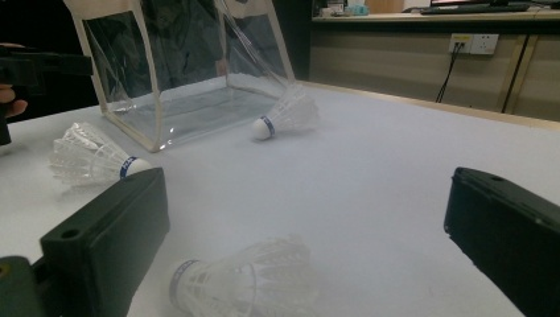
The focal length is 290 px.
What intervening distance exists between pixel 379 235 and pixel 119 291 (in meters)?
0.17

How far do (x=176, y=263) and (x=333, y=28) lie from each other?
1706 millimetres

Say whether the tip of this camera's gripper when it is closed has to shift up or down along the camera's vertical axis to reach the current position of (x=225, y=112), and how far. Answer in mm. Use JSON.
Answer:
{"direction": "up", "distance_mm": 77}

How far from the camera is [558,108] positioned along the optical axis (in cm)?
112.2

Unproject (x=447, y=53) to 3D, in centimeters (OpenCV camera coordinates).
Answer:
(75.7, -47.3, 128.9)

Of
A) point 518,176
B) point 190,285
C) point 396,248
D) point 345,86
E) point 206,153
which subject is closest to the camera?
point 190,285

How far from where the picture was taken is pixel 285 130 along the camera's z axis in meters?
0.36

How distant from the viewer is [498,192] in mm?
62

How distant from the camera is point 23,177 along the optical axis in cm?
30.0

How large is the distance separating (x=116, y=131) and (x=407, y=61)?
55.43 inches

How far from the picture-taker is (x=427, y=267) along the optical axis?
172mm

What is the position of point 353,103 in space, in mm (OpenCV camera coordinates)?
(118, -87, 458)

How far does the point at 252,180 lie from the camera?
27.2cm

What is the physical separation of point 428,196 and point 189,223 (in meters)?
0.19

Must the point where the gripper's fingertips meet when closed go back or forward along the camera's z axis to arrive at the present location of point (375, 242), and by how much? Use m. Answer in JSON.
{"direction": "forward", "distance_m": 0.081}

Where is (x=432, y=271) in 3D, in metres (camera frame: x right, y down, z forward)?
(0.091, 0.067, 0.170)

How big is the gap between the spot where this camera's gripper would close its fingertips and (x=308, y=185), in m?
0.15

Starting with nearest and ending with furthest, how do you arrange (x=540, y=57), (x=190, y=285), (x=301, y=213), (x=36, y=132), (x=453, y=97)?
(x=190, y=285) → (x=301, y=213) → (x=36, y=132) → (x=540, y=57) → (x=453, y=97)

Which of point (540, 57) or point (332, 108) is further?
point (540, 57)

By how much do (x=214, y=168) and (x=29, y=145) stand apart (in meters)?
0.27

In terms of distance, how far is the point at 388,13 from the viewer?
1597mm

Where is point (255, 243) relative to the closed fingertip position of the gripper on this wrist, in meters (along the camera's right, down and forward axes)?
(-0.025, 0.053, 0.087)

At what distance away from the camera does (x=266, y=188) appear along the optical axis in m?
0.26

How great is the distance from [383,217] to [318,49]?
1.70m

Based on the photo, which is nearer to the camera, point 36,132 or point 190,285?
point 190,285

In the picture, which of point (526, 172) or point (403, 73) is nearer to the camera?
point (526, 172)

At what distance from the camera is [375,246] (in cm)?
19.0
